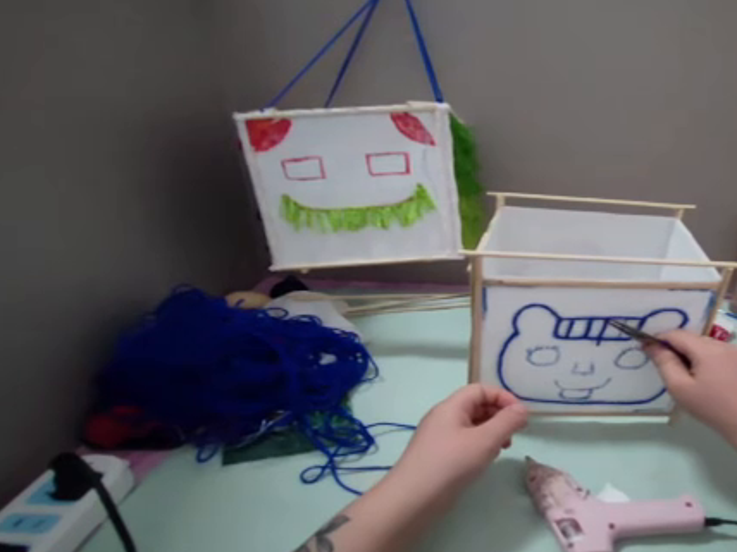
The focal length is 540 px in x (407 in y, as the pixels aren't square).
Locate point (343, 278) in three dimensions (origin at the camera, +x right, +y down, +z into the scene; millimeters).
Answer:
(-30, 7, 847)

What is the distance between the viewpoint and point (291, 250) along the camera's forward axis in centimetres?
58.7

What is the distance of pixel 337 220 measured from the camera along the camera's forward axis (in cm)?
56.7

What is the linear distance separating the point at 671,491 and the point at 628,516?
76mm

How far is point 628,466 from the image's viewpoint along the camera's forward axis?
1.380 ft

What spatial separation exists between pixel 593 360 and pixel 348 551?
10.26 inches

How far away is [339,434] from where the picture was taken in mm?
486

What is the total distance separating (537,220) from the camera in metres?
0.574

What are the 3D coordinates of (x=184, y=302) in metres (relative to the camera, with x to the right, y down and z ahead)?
(-0.154, 0.032, 0.550)

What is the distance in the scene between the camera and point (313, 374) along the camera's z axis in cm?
55.9

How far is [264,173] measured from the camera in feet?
1.851

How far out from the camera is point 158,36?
65.9cm

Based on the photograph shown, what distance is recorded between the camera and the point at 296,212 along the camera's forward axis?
22.45 inches

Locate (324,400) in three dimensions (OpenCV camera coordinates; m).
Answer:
(-0.035, 0.153, 0.523)
